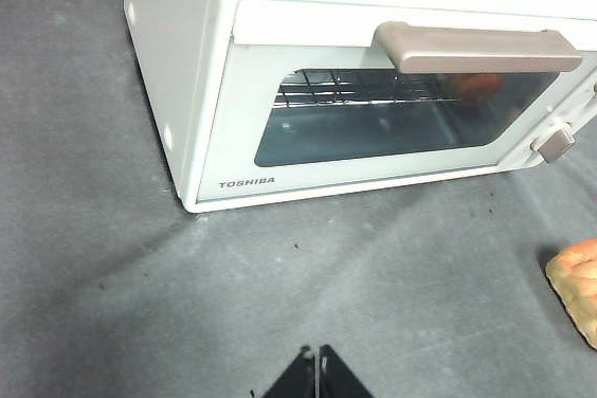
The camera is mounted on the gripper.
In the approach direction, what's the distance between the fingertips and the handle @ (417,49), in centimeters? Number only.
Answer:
14.7
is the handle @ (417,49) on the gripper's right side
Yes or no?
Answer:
Yes.
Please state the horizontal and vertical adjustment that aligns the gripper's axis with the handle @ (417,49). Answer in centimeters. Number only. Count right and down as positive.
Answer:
(4.7, -7.8)
